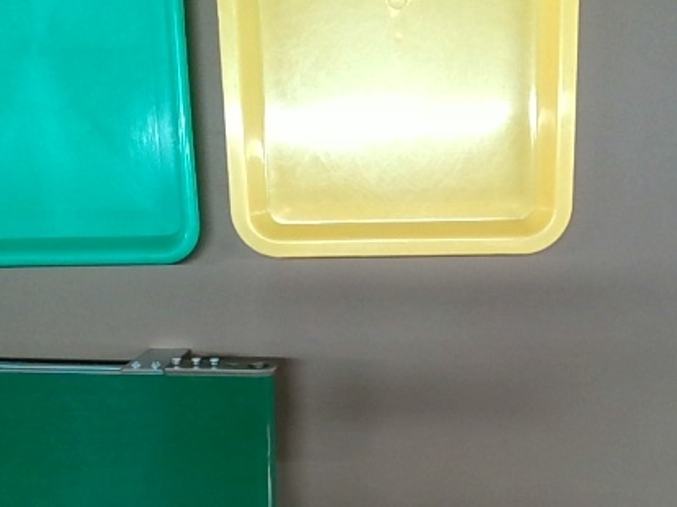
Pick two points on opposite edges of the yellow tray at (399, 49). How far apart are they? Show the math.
True size ≈ 26.3 cm
Edges: (224, 87), (574, 87)
Apparent size = 574 - 224 = 350 px
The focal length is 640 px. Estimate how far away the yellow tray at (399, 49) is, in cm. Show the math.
Distance = focal length · true size / apparent size = 640 · 26.3 / 350 = 48.1 cm
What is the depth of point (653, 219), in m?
0.514
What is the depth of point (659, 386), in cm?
54.1
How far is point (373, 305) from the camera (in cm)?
52.8
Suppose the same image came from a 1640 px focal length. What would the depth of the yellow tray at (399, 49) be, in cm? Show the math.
Distance = focal length · true size / apparent size = 1640 · 26.3 / 350 = 123.2 cm
